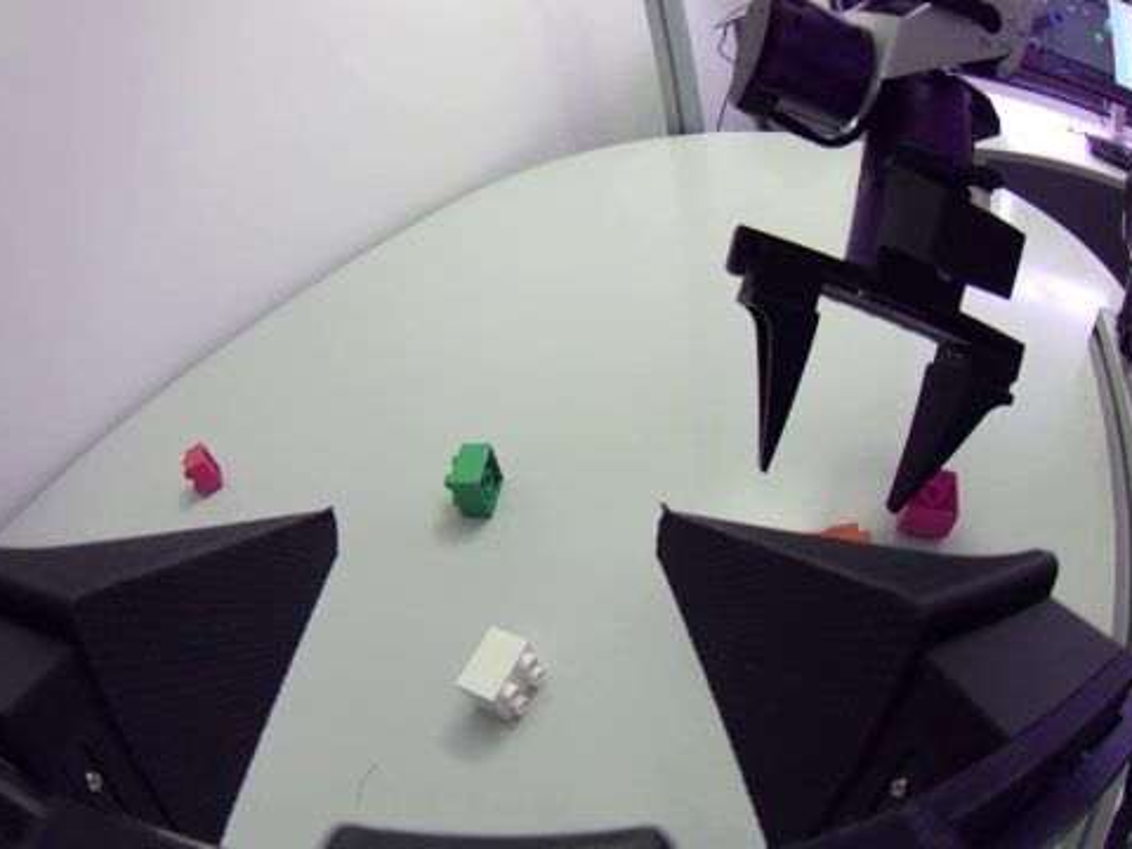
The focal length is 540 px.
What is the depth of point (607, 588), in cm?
25.1
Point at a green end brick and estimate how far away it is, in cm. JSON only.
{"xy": [475, 482], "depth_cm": 29.2}
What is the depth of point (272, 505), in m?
0.365
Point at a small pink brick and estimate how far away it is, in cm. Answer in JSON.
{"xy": [930, 517], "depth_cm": 19.5}
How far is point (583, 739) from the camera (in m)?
0.192
